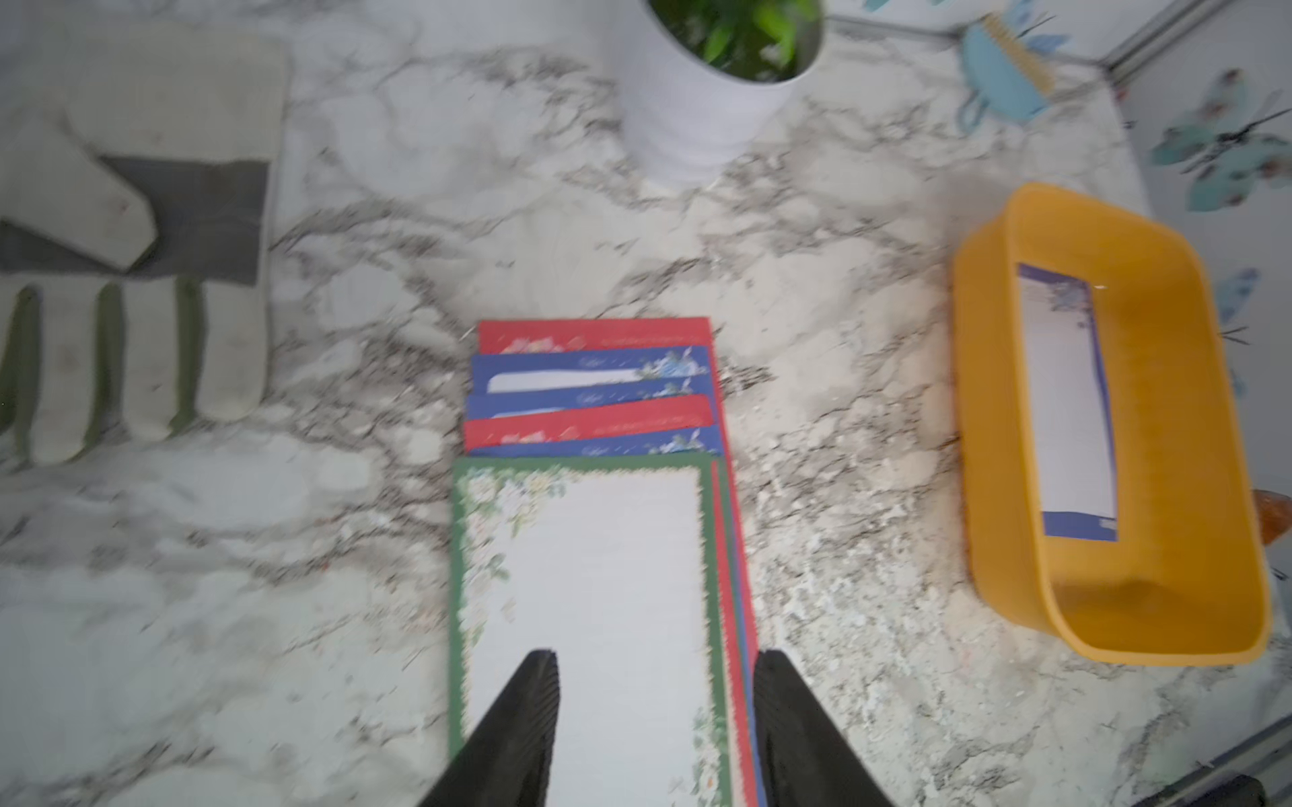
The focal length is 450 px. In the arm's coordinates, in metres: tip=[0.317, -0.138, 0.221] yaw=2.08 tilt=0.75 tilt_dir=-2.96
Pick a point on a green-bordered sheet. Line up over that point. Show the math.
Green-bordered sheet: pixel (594, 572)
Going straight down, the gripper lands at: (559, 572)
Error right in the picture ≈ 0.022 m
Error up in the picture ≈ -0.001 m
Picture right, in the arm's axes = (cos(yaw), sin(yaw)) = (cos(2.08), sin(2.08)) = (-0.487, 0.873)
Picture up, in the arm's axes = (-sin(yaw), cos(yaw)) = (-0.873, -0.487)
Move = error right × picture right + error up × picture up = 0.022 × (-0.487, 0.873) + (-0.001) × (-0.873, -0.487) = (-0.010, 0.020) m
Target = tip + move = (0.317, -0.138) + (-0.010, 0.020) = (0.307, -0.118) m
Distance to move = √((-0.010)² + 0.020²) = 0.022 m
Lined up before moving (within 0.02 m)? 0.022 ≥ 0.02, so no
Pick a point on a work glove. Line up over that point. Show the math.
Work glove: pixel (133, 300)
Going straight down, the gripper lands at: (559, 572)
Error right in the picture ≈ -0.237 m
Error up in the picture ≈ 0.140 m
Picture right, in the arm's axes = (cos(yaw), sin(yaw)) = (cos(2.08), sin(2.08)) = (-0.487, 0.873)
Picture up, in the arm's axes = (-sin(yaw), cos(yaw)) = (-0.873, -0.487)
Move = error right × picture right + error up × picture up = -0.237 × (-0.487, 0.873) + 0.140 × (-0.873, -0.487) = (-0.007, -0.275) m
Target = tip + move = (0.317, -0.138) + (-0.007, -0.275) = (0.310, -0.413) m
Distance to move = √((-0.007)² + (-0.275)²) = 0.275 m
Lined up before moving (within 0.02 m)? 0.275 ≥ 0.02, so no
